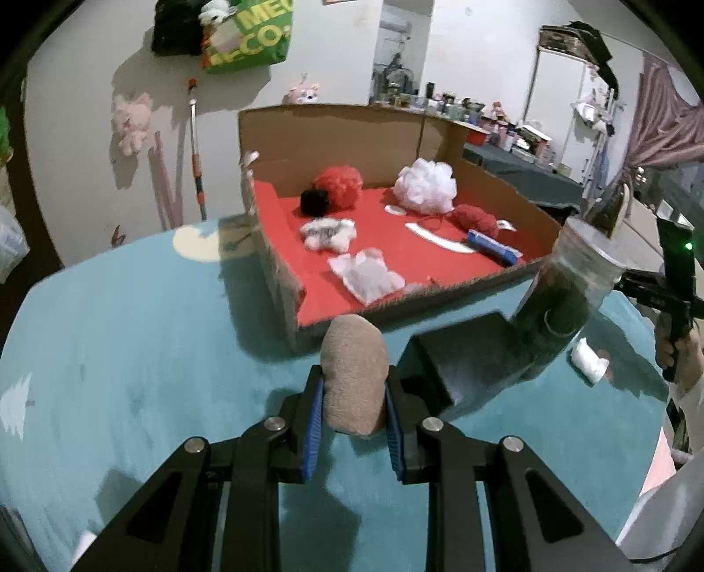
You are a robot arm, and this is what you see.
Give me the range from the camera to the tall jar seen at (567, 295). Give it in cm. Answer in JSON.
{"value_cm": 14}
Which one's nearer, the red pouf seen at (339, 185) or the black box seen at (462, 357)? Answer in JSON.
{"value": "black box"}
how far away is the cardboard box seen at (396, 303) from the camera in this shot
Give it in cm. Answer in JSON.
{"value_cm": 18}
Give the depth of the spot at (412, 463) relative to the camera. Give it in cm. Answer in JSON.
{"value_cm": 7}
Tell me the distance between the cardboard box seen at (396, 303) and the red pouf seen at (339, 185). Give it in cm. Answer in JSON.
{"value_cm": 20}
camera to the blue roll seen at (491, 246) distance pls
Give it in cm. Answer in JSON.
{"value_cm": 30}
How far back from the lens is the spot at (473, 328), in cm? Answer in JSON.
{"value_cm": 13}
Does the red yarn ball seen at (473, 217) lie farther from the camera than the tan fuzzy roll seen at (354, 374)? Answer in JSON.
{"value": true}
